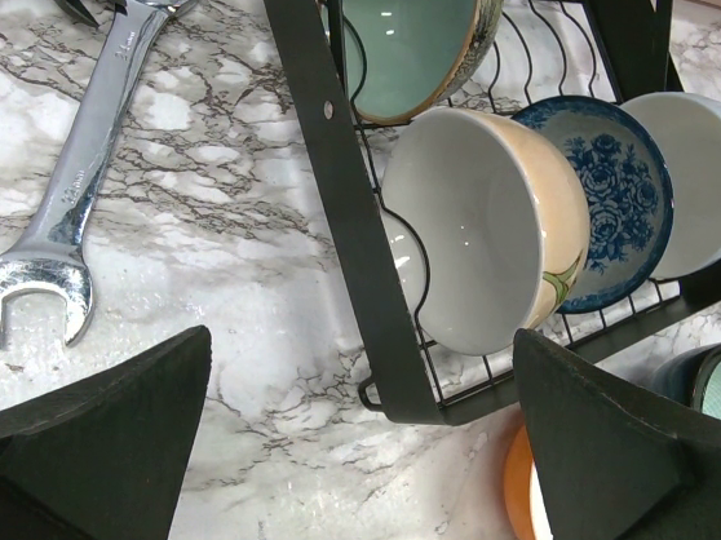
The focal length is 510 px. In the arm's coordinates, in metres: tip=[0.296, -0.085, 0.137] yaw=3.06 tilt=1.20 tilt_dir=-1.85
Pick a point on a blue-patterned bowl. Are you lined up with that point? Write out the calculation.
Blue-patterned bowl: pixel (616, 159)
Where the gripper would land if lowered vertically: (260, 374)
Error right in the picture ≈ 0.158 m
Error up in the picture ≈ 0.111 m
Picture right, in the arm's axes = (cos(yaw), sin(yaw)) = (cos(3.06), sin(3.06)) = (-0.997, 0.082)
Picture up, in the arm's axes = (-sin(yaw), cos(yaw)) = (-0.082, -0.997)
Move = error right * picture right + error up * picture up = 0.158 * (-0.997, 0.082) + 0.111 * (-0.082, -0.997) = (-0.167, -0.098) m
Target = tip + move = (0.296, -0.085) + (-0.167, -0.098) = (0.129, -0.183) m
Length of the move = sqrt((-0.167)^2 + (-0.098)^2) = 0.194 m
Lined up (within 0.02 m)? 0.194 >= 0.02, so no
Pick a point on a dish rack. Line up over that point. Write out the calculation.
Dish rack: pixel (593, 1)
Where the gripper would land if lowered vertically: (260, 374)
Error right in the picture ≈ 0.238 m
Error up in the picture ≈ 0.303 m
Picture right, in the arm's axes = (cos(yaw), sin(yaw)) = (cos(3.06), sin(3.06)) = (-0.997, 0.082)
Picture up, in the arm's axes = (-sin(yaw), cos(yaw)) = (-0.082, -0.997)
Move = error right * picture right + error up * picture up = 0.238 * (-0.997, 0.082) + 0.303 * (-0.082, -0.997) = (-0.262, -0.283) m
Target = tip + move = (0.296, -0.085) + (-0.262, -0.283) = (0.034, -0.368) m
Length of the move = sqrt((-0.262)^2 + (-0.283)^2) = 0.386 m
Lined up before moving (within 0.02 m)? 0.386 >= 0.02, so no
